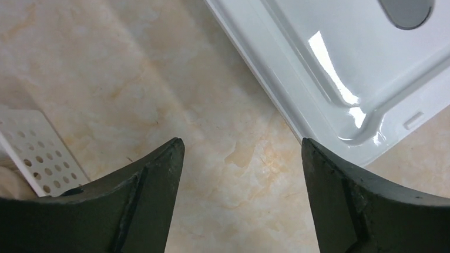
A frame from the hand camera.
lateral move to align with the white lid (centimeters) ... right: 7.8
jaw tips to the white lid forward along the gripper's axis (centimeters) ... 4.4
